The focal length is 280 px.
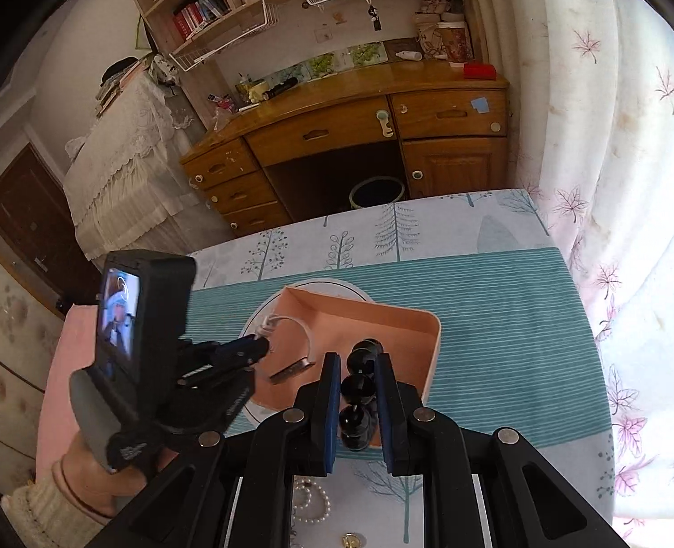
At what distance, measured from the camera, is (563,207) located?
45.4 centimetres

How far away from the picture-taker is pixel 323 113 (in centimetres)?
73.2

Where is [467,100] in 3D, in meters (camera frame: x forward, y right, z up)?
(0.593, 0.348, 0.495)

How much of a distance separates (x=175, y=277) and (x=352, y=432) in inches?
4.37

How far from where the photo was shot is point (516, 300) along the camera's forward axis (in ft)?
0.855

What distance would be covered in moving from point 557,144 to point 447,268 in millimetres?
383

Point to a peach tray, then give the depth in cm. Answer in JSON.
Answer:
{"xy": [428, 321], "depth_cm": 25.7}

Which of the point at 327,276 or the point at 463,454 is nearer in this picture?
the point at 463,454

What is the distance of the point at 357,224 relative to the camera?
0.418 m

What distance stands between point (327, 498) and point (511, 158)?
3.109 feet

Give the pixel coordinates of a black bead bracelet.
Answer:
[359, 389]

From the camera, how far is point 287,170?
1.031m

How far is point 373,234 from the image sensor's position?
39.3 centimetres

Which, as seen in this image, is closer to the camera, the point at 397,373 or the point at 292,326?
the point at 397,373

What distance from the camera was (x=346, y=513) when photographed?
0.190 m

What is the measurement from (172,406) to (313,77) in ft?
4.590

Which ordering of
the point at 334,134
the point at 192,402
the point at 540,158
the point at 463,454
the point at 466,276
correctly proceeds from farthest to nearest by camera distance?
the point at 334,134, the point at 540,158, the point at 466,276, the point at 192,402, the point at 463,454

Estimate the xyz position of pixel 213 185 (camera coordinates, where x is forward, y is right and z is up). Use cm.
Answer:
(103.7, -51.8, 37.6)

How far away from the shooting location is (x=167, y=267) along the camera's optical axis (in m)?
0.117
